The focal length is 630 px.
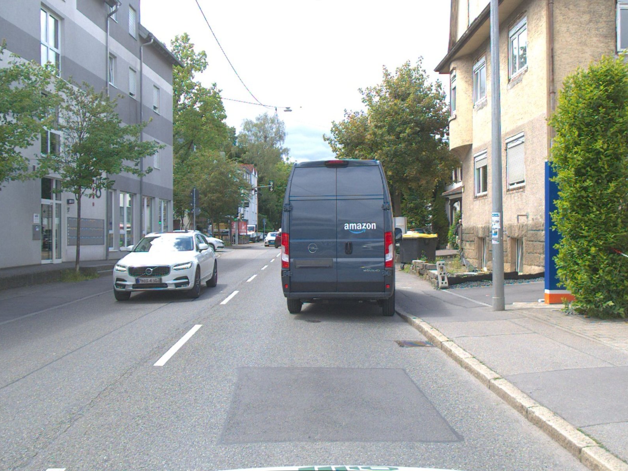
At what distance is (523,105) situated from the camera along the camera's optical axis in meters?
18.6

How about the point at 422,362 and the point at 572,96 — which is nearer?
the point at 422,362

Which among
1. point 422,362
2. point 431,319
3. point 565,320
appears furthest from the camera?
point 431,319

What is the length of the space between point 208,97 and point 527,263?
50537mm

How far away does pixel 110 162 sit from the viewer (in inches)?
778

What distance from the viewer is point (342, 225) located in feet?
35.8

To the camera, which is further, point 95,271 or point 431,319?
point 95,271

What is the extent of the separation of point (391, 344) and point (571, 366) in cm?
290

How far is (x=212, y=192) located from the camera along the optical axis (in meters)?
53.1

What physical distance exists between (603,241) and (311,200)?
468 centimetres

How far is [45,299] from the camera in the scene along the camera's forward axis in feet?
49.6

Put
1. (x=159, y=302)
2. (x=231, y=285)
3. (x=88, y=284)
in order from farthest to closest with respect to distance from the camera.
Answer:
(x=88, y=284)
(x=231, y=285)
(x=159, y=302)

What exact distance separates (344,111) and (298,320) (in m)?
20.7

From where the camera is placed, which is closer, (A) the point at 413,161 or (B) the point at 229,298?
(B) the point at 229,298

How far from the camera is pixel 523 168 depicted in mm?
18804

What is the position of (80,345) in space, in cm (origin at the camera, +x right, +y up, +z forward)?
(-330, -148, 898)

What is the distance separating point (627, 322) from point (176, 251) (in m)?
10.3

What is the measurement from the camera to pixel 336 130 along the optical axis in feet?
97.7

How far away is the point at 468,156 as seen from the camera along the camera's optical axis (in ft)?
79.9

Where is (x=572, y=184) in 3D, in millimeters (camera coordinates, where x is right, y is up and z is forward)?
(3960, 749, 9698)

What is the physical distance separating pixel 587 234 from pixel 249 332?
5.33m

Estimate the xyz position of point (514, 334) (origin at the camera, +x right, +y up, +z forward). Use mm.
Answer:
(2736, -1287, 8657)

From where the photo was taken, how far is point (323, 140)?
30678 millimetres
